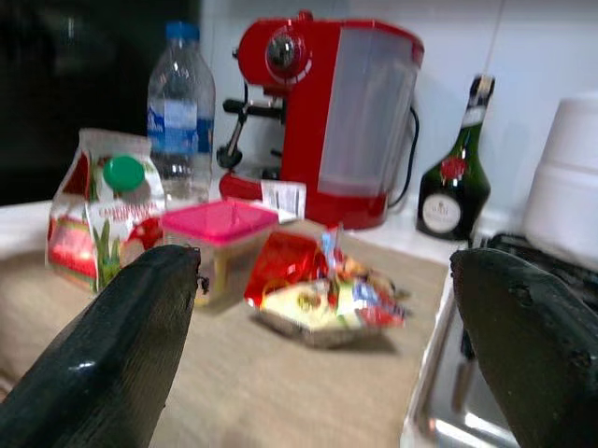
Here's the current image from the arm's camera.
Q: If you number the objects in this photo along a horizontal line so that the snack packet at pixel x=310, y=289 gets a larger number than the pink lid, do you start counting from the left or right?
A: Left.
Q: If the pink lid and the snack packet at pixel x=310, y=289 were packed in a box in reverse order from how the photo shows them, which side would the pink lid be on, left or right?
A: Right.
Q: Which side of the green cap at pixel x=123, y=172 do I nudge, right or left, so it ends up closer to the middle of the image?
A: Left.
Q: If your backpack had only a little room left, which would be easier to squeeze in: the snack packet at pixel x=310, y=289 or the green cap at pixel x=123, y=172?
A: The green cap.
